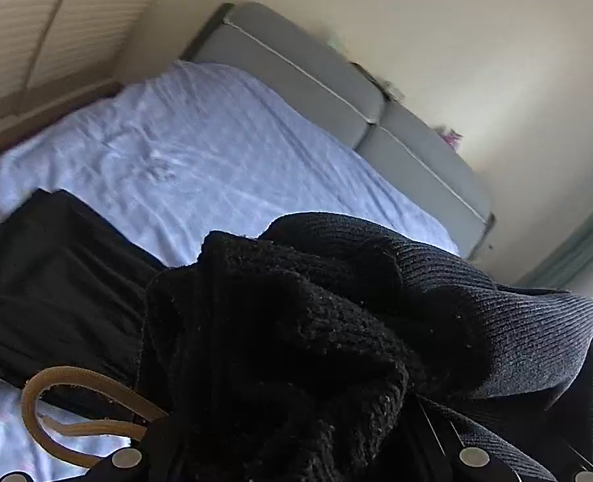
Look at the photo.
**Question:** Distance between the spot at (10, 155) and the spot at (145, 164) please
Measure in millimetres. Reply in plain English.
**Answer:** The estimated distance from the spot at (145, 164) to the spot at (10, 155) is 327 millimetres.

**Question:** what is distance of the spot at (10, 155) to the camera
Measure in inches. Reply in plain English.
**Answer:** In this image, the depth of the spot at (10, 155) is roughly 25.5 inches.

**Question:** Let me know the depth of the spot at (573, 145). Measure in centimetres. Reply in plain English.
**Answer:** The spot at (573, 145) sits 216.2 centimetres from the camera.

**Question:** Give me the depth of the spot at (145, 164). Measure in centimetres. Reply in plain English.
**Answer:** The estimated depth of the spot at (145, 164) from the camera is 89.1 centimetres.

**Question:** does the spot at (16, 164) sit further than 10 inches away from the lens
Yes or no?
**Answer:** yes

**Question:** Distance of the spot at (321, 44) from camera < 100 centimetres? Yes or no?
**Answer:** no

